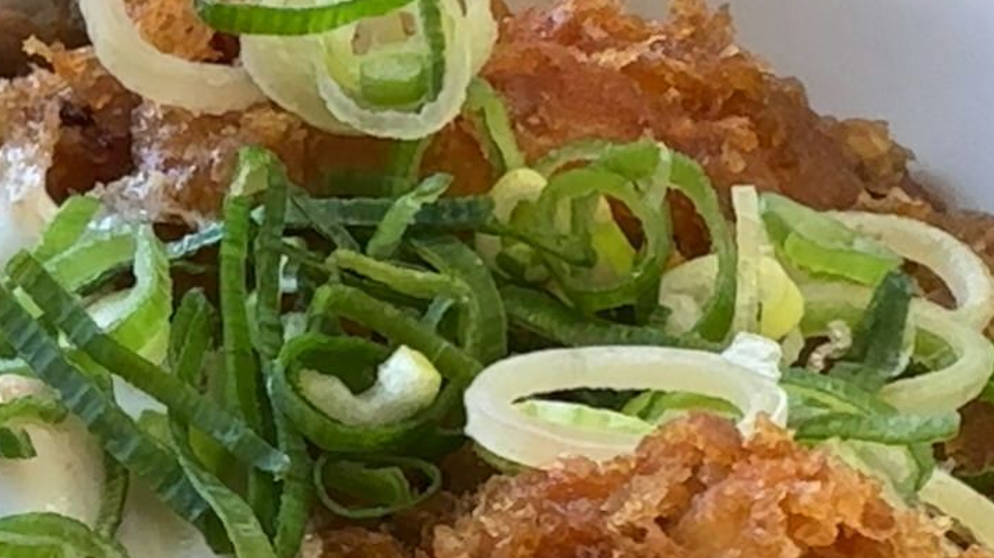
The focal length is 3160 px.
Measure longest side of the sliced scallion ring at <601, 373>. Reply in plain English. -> The maximum extent of the sliced scallion ring at <601, 373> is roughly 2.1 cm.
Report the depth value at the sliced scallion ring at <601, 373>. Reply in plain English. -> Looking through the camera, the sliced scallion ring at <601, 373> is about 21.4 cm away.
